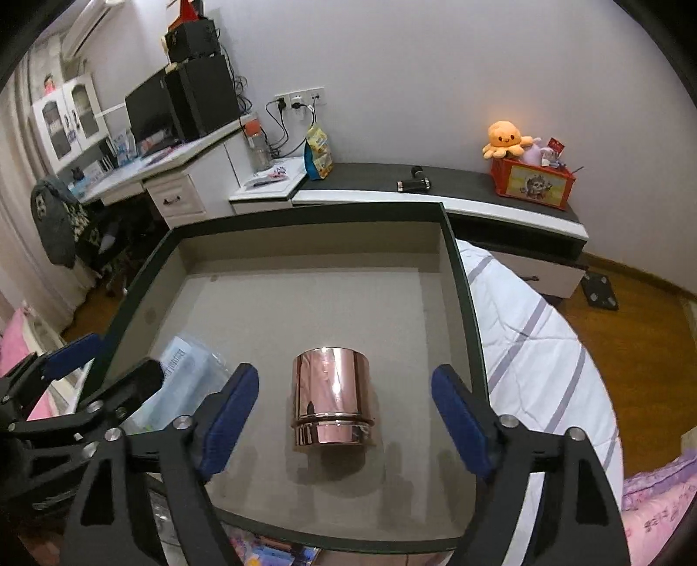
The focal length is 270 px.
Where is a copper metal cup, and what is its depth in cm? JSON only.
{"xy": [332, 396], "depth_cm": 12.8}
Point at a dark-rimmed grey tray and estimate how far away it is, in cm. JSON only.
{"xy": [462, 277], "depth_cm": 15.5}
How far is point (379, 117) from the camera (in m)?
0.956
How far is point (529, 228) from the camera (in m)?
0.753
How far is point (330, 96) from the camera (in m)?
0.927
